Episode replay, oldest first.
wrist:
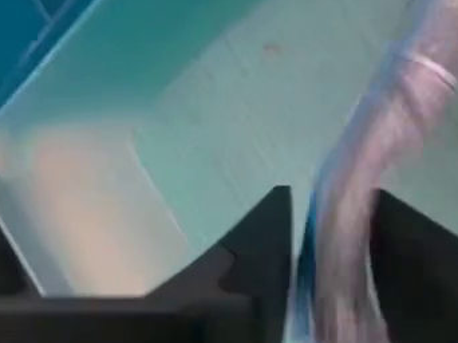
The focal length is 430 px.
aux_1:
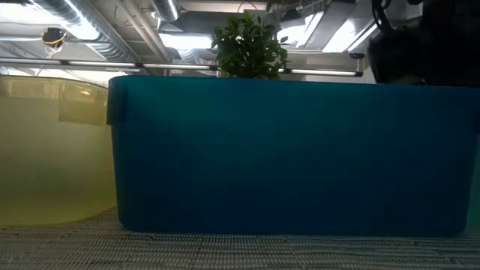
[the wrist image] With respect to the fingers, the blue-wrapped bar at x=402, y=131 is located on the right.
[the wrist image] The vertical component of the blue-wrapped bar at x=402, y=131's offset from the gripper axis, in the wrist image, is 0.9in up.
